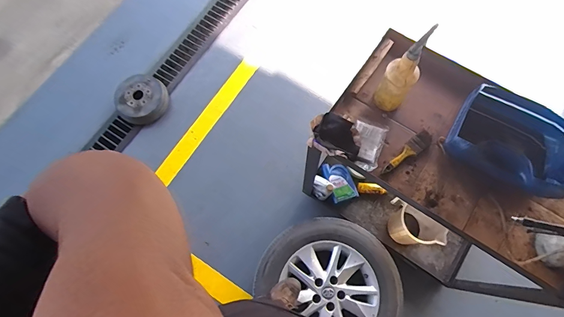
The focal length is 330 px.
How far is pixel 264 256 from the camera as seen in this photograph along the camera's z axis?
4.833 feet

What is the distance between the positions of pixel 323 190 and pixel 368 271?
0.40 metres

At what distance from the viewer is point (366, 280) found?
1.44 m

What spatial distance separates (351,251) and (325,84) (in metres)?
1.08

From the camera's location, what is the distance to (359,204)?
1660mm

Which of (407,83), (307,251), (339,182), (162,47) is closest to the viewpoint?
(407,83)

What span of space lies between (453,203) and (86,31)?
198.5 cm

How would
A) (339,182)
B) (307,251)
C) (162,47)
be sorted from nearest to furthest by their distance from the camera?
1. (307,251)
2. (339,182)
3. (162,47)

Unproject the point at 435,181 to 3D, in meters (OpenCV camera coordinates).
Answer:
(0.437, 0.066, 0.949)

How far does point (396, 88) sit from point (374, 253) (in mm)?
845

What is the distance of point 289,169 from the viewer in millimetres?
1767

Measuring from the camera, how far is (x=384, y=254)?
4.777 feet

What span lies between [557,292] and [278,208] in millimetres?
1130

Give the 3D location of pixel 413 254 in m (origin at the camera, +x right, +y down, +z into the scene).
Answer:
(0.616, 0.453, 1.572)

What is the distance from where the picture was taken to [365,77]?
1.03 metres

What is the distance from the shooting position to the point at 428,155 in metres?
0.97

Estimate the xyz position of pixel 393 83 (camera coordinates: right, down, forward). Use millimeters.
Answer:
(294, -199, 884)

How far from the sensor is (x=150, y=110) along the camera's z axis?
1.74 m

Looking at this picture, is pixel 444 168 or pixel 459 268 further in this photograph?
pixel 459 268

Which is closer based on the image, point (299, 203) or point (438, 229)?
point (438, 229)

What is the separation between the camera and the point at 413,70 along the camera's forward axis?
849 millimetres

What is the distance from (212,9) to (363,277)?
179.2cm
